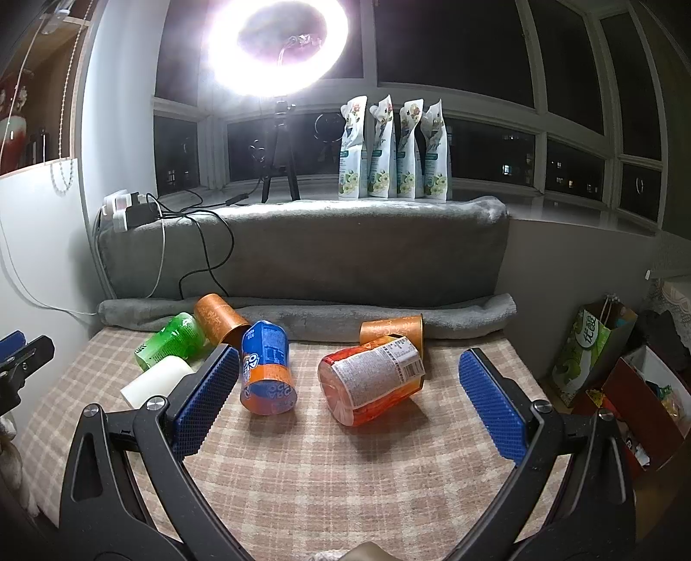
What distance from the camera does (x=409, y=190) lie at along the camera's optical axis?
21.57 inches

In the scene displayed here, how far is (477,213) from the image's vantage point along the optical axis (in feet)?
1.28

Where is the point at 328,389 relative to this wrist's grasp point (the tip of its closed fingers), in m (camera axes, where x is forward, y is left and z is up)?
(0.145, 0.021, -0.092)

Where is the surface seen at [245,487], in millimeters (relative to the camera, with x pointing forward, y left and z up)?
(184, 100, -212)

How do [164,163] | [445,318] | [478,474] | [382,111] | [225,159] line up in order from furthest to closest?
[225,159], [164,163], [382,111], [445,318], [478,474]

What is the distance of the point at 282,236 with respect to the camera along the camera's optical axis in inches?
15.97

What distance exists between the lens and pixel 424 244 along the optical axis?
407 mm

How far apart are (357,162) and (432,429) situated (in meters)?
0.49

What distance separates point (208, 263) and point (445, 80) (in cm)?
119.5

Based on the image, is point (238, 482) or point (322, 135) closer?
point (238, 482)

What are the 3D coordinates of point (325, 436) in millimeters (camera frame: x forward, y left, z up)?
(254, 24, -181)

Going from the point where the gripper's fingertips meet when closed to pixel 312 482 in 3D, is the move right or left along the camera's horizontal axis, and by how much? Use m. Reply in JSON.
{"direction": "left", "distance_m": 0.035}

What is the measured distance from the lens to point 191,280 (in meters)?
0.44

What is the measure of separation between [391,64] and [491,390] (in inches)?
49.68

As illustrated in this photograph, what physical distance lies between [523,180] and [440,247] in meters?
1.10

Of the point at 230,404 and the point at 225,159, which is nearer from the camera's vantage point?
the point at 230,404

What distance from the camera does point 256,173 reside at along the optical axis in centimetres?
112.6

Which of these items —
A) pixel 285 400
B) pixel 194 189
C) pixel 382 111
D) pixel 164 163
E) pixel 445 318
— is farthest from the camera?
pixel 194 189

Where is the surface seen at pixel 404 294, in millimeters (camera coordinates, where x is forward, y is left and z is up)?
(443, -97, -37)

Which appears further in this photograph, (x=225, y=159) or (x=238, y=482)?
(x=225, y=159)

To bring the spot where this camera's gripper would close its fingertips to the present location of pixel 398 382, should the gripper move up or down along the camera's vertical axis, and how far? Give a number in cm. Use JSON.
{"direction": "down", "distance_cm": 7.7}

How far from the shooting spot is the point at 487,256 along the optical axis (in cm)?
41.3

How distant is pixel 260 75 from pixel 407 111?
0.32 meters

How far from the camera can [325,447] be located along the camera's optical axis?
0.24 meters

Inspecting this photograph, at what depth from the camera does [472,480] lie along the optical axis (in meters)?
0.18

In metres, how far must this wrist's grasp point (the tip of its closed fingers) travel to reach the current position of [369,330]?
0.23

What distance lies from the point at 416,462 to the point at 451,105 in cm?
123.9
